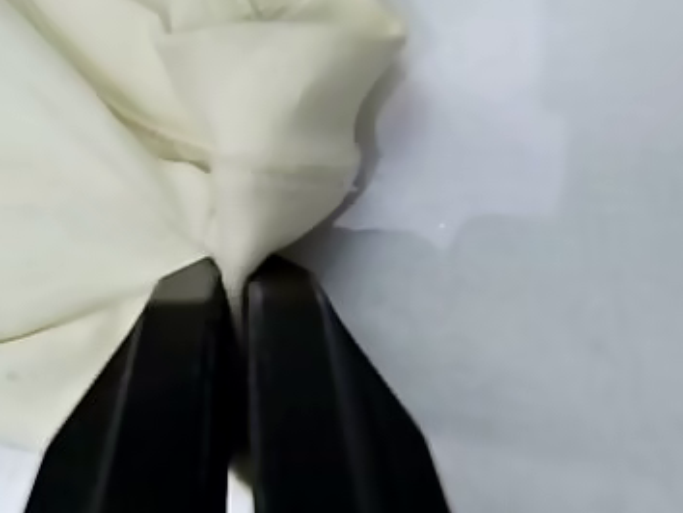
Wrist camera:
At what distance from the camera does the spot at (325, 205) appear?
Approx. 87 mm
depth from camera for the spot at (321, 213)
Approx. 87 mm
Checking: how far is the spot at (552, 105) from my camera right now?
Approx. 93 mm
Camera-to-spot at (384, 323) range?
Approx. 99 mm
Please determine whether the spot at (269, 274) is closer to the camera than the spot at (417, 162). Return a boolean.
True
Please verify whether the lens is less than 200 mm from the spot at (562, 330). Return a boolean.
True
